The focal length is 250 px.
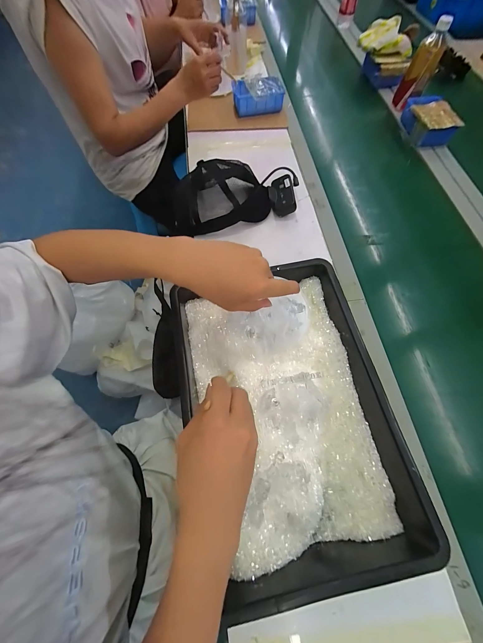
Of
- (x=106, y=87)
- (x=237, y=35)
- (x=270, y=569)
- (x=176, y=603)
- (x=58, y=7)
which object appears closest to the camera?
(x=176, y=603)

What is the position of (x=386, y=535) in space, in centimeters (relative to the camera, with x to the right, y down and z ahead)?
(18.3, 27.0, 31.4)

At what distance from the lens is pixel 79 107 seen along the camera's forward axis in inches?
26.69

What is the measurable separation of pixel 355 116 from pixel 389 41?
0.609 ft

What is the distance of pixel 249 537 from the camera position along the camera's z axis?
1.007 ft

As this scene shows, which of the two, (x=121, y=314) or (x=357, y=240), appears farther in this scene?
(x=121, y=314)

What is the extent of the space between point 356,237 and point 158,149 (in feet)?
2.405

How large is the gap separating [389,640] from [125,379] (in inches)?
34.41

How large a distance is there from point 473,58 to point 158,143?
1235mm

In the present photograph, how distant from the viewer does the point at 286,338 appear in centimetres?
40.7

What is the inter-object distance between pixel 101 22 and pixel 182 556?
0.967m

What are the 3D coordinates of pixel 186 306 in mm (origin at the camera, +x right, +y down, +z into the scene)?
(-97, -27, 437)

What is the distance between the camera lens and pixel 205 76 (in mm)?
590

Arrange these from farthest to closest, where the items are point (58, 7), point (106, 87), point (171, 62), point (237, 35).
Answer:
point (171, 62) → point (237, 35) → point (106, 87) → point (58, 7)

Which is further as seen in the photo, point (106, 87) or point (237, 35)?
point (237, 35)

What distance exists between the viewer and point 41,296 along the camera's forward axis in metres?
0.324

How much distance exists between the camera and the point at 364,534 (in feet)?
1.046

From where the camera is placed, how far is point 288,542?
315 mm

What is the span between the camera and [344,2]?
3.032ft

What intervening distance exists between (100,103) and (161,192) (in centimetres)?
27.4

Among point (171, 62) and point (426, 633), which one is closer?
point (426, 633)

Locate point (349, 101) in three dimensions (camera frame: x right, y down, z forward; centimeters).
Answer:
(39.5, -80.3, 90.7)

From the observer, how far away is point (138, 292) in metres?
1.163
